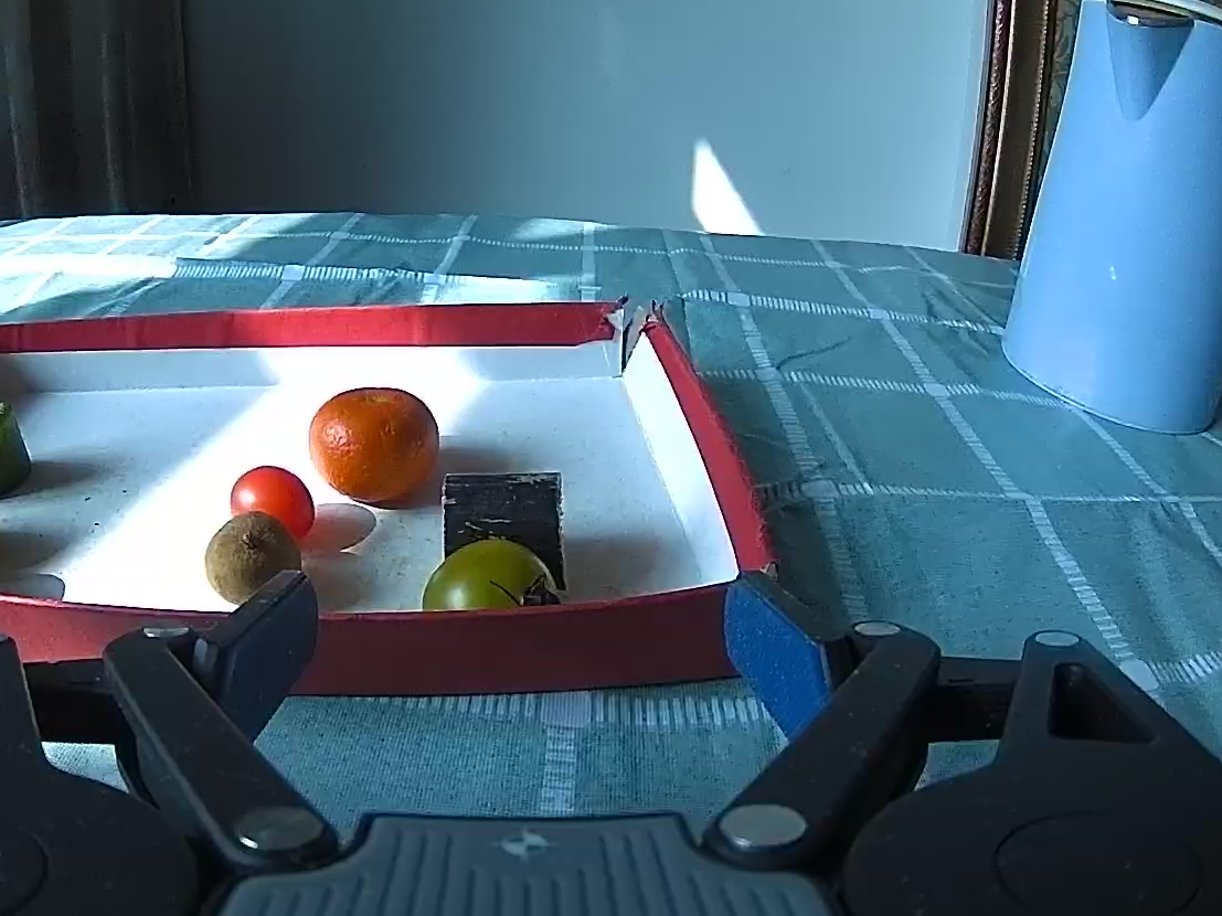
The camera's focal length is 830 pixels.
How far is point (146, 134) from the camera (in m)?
1.27
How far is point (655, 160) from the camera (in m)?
1.09
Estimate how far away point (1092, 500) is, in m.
0.28
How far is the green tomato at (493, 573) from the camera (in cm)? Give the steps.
Physical span ≈ 3.1 cm
Opposite edges: (431, 575), (549, 572)
Apparent span = √((549 − 431)² + (575 − 572)²) = 118 px
Depth = focal length × physical span / apparent span = 830 × 3.1 / 118 = 21.8 cm
